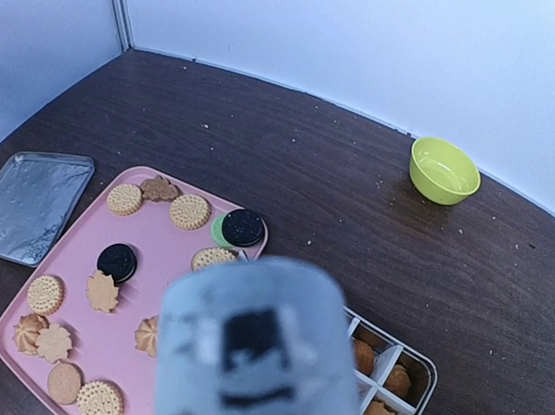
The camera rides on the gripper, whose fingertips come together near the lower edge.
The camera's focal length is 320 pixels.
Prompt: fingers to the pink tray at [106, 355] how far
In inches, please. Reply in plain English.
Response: Looks like 10.0 inches.

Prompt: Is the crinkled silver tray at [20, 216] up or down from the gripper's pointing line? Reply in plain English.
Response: You'd move down.

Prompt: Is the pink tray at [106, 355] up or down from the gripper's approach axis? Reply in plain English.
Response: Go down.

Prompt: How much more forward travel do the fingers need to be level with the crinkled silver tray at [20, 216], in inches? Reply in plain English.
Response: That'd be 10.9 inches.

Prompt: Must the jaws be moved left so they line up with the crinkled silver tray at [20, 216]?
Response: yes

